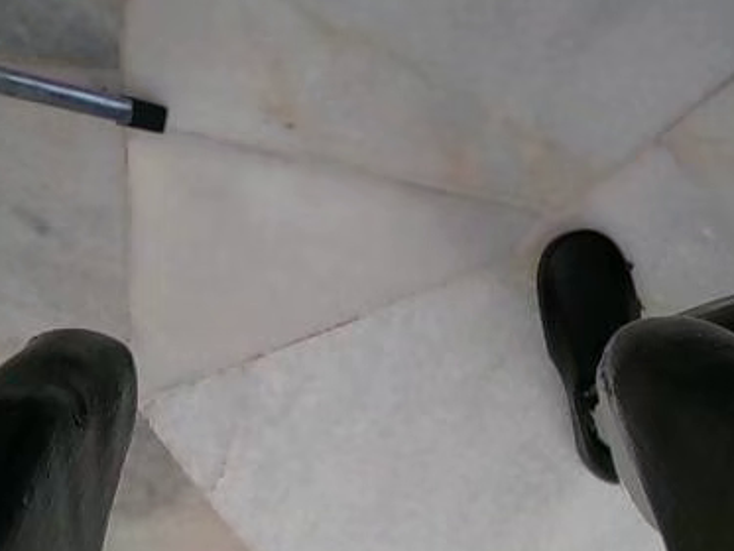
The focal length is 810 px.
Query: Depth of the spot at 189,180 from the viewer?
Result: 25.3 inches.
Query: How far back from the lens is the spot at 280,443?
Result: 25.9 inches.
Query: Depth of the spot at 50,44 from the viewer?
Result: 25.4 inches.
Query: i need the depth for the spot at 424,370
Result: 25.1 inches.
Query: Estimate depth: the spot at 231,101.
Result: 24.9 inches.
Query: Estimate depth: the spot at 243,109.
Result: 24.9 inches.
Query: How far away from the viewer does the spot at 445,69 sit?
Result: 24.2 inches.
